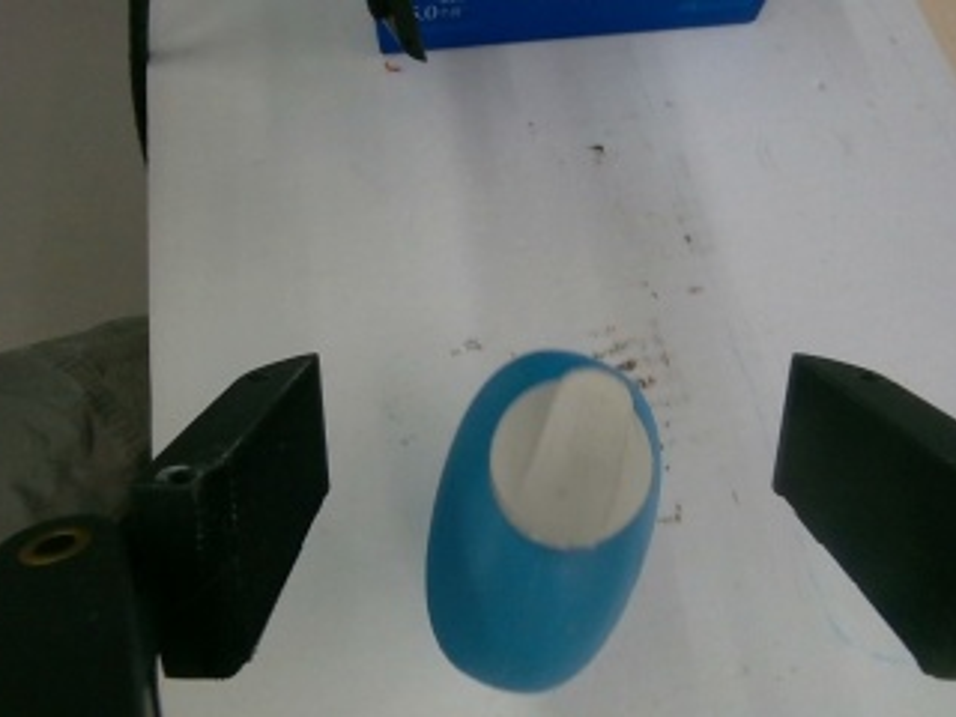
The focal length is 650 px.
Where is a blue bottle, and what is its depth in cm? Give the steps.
Location: (548, 497)
Edges: (441, 489), (642, 556)
Size in pixels = √((642 − 441)² + (556 − 489)²) = 212 px
Physical size ≈ 4.9 cm
Distance = focal length × physical size ÷ size in pixels = 650 × 4.9 ÷ 212 = 15.0 cm
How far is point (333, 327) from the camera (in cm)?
33.7
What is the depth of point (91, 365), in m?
0.428
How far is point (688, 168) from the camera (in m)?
0.380
